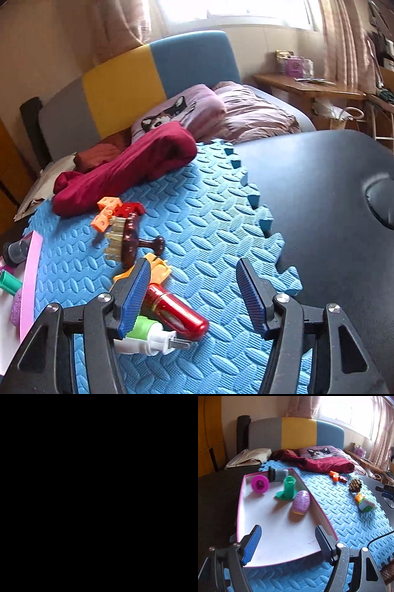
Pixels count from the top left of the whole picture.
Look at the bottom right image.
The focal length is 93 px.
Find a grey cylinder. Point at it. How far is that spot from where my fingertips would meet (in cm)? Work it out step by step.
Where the fingertips would meet: pixel (287, 525), depth ≈ 13.1 cm
Grey cylinder: pixel (279, 474), depth ≈ 29.8 cm
Forward = object depth - fingertip depth = 29.8 - 13.1 = 16.7 cm
Right of the fingertips ≈ -2.9 cm
Down from the fingertips ≈ -12.3 cm
Total distance = sqrt(forward^2 + right^2 + down^2) = sqrt(16.7^2 + (-2.9)^2 + (-12.3)^2) = 20.9 cm
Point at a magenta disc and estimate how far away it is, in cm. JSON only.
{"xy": [260, 484], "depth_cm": 27.5}
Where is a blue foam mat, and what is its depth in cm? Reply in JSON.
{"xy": [341, 510], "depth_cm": 24.6}
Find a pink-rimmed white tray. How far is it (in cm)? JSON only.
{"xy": [273, 535], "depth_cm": 18.9}
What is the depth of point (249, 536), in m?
0.087
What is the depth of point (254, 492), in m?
0.282
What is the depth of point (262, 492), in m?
0.274
